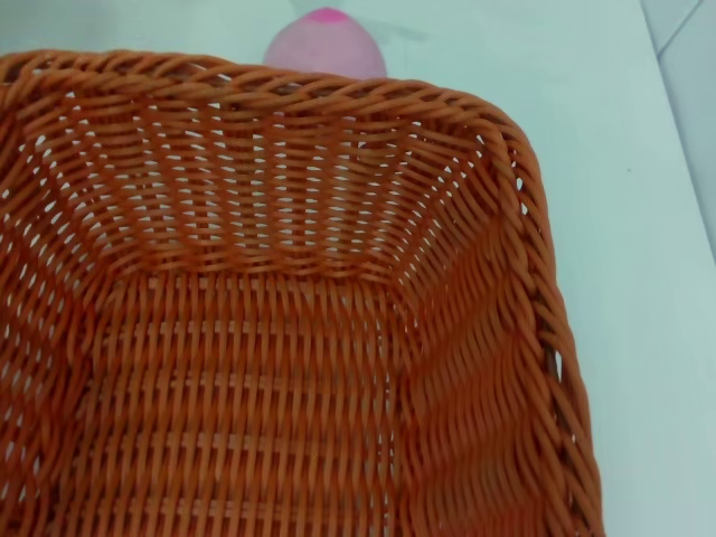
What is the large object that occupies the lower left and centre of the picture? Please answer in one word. Basket
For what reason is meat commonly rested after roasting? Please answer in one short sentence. Resting helps the meat retain its juices when it is carved.
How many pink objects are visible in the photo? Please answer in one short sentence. There is one pink object visible.
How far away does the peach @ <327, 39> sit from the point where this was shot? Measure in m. 0.352 m
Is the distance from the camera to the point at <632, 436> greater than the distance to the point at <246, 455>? yes
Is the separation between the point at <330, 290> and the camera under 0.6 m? yes
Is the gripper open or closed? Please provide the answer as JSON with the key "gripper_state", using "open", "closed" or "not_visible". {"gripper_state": "not_visible"}
